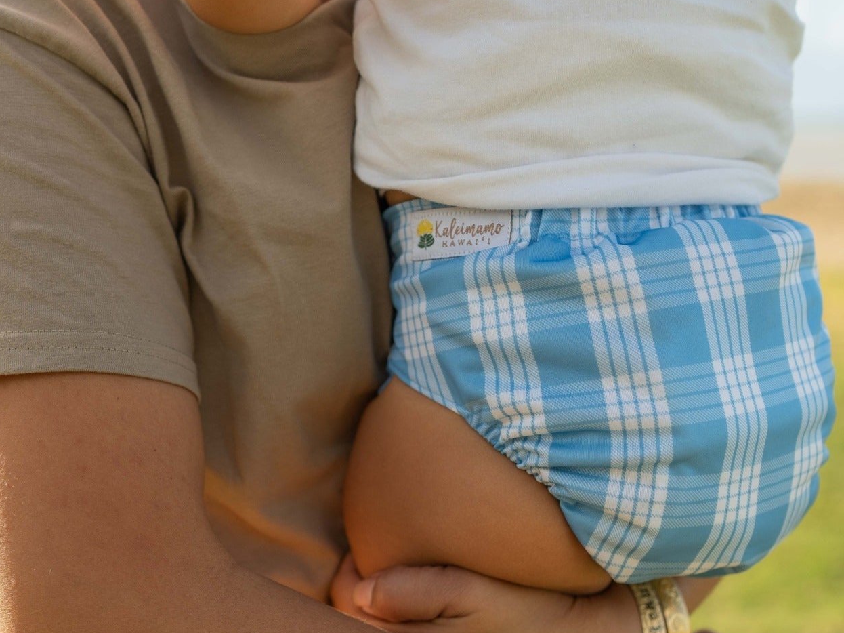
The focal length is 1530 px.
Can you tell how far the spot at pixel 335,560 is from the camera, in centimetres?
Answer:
72.4
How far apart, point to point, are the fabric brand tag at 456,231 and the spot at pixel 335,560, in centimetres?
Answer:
16.6
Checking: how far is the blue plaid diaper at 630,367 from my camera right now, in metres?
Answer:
0.630
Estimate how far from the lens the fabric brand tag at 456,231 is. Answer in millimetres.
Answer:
668
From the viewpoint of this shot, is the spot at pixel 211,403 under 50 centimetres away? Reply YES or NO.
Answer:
NO
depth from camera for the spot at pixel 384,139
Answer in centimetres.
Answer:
66.1
